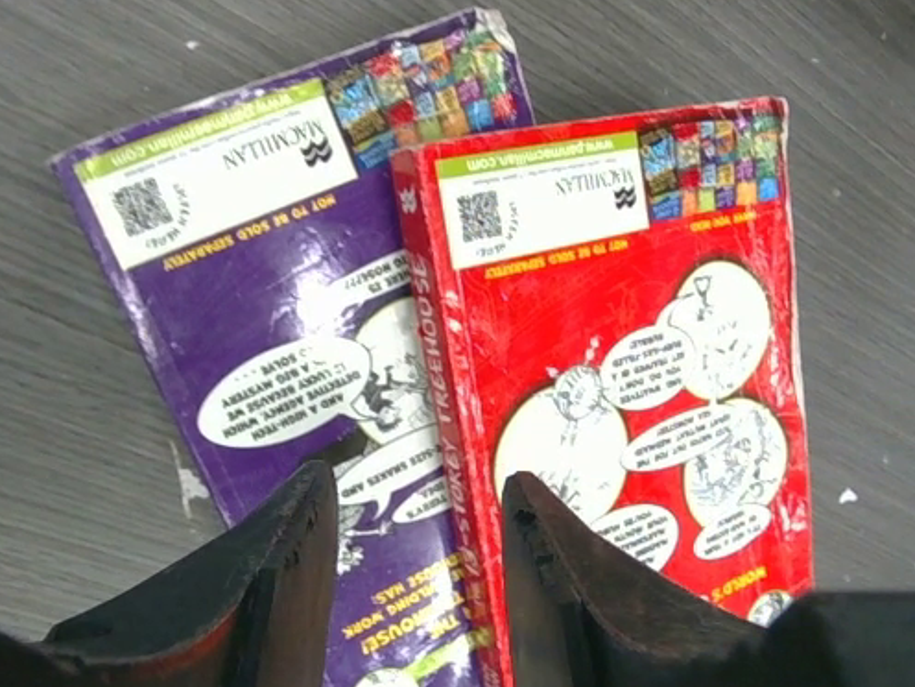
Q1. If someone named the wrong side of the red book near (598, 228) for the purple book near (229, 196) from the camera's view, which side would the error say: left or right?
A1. right

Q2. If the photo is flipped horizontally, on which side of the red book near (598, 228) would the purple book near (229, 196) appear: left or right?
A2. right

